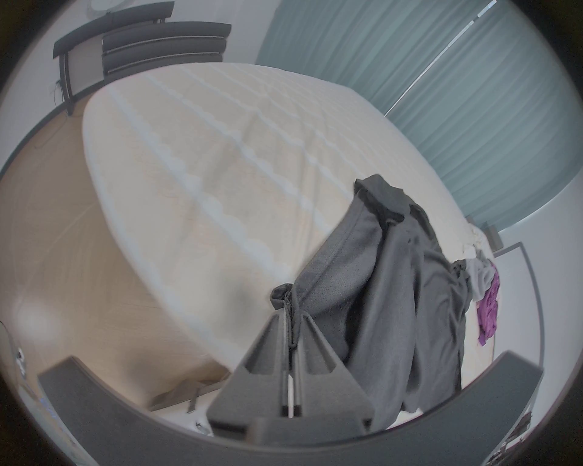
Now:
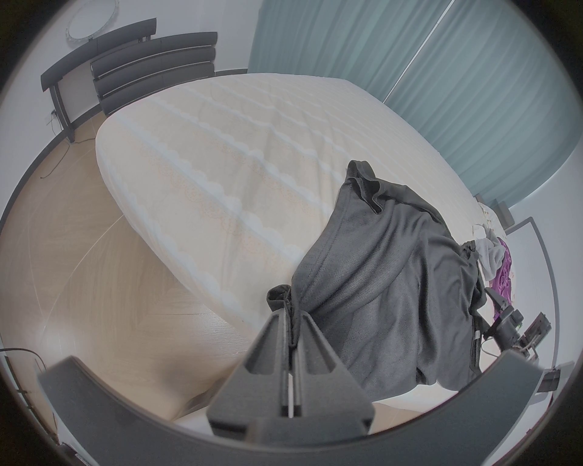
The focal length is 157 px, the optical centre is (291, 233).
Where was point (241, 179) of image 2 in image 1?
[210, 158]
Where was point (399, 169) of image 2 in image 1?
[393, 176]
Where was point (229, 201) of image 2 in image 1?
[189, 181]
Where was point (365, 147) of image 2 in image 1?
[359, 149]
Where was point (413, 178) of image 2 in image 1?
[407, 188]
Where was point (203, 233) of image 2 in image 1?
[153, 214]
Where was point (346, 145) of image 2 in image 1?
[339, 142]
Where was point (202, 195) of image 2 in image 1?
[162, 171]
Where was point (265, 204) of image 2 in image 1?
[231, 188]
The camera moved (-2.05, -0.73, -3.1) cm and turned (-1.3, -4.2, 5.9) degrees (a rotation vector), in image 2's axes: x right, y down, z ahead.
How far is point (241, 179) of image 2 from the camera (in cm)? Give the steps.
Match in image 1: (210, 158)
Lens distortion: too large to triangulate
Depth ≈ 17.5 cm
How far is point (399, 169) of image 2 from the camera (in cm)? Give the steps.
Match in image 1: (393, 176)
Lens distortion: too large to triangulate
Depth ≈ 33.4 cm
